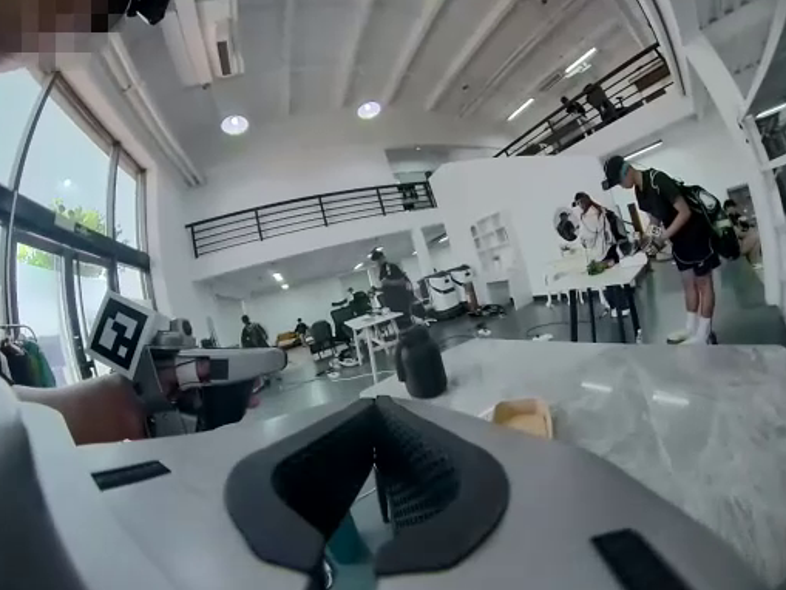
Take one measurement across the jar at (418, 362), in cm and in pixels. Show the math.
Actual size: about 13.7 cm
Edges: (396, 368), (441, 357)
Apparent size = sqrt((441 - 396)^2 + (368 - 357)^2) = 46 px
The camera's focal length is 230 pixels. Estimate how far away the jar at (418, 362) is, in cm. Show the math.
Depth = focal length * actual size / apparent size = 230 * 13.7 / 46 = 68.5 cm
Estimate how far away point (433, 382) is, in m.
0.637
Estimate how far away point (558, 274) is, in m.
3.269
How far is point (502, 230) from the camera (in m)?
4.112
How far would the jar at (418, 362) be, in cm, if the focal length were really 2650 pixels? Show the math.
Depth = focal length * actual size / apparent size = 2650 * 13.7 / 46 = 789.2 cm
